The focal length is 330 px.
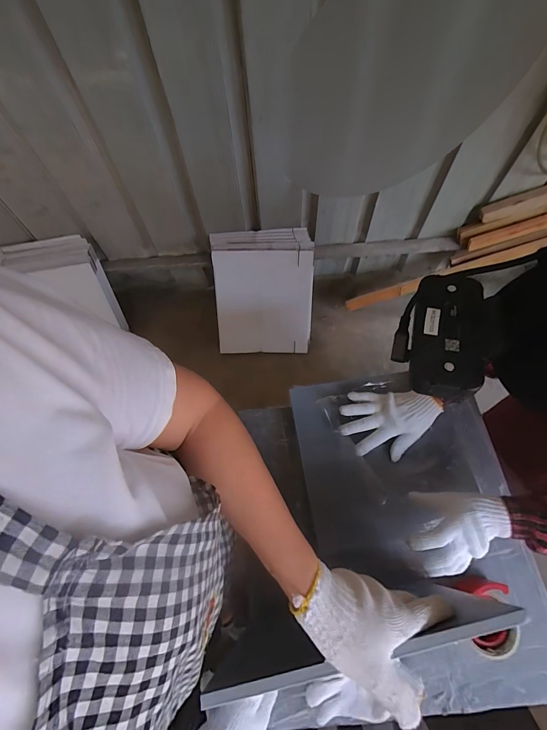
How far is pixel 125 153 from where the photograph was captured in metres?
0.97

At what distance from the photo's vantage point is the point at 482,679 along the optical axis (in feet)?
1.71

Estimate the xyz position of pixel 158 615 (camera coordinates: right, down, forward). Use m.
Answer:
(-0.062, 0.135, 0.179)

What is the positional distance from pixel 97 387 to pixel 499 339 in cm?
27.3

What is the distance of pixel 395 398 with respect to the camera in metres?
0.64

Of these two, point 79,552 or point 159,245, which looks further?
point 159,245

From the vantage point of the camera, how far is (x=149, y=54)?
0.75 meters

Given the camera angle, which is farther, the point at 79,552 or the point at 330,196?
the point at 330,196

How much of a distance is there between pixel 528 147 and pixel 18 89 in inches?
58.19

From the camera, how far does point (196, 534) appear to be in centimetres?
21.2

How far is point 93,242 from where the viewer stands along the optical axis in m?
1.30

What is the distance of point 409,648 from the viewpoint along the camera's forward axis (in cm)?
29.9

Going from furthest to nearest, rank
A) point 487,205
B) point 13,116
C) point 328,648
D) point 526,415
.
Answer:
point 487,205, point 13,116, point 526,415, point 328,648

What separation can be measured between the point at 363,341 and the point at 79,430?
4.634 feet

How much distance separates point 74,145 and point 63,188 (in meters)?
0.19

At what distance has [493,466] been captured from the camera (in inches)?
25.34

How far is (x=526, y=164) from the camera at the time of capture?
109.6 cm

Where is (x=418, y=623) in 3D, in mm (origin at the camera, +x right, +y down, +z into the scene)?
(134, 239, 308)

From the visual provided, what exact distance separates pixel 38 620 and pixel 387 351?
143.5cm

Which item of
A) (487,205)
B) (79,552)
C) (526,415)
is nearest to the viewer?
(79,552)

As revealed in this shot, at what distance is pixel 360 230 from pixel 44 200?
1.17 m

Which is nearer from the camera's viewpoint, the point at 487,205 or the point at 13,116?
the point at 13,116

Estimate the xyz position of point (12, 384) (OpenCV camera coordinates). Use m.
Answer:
(-0.120, 0.009, 0.153)
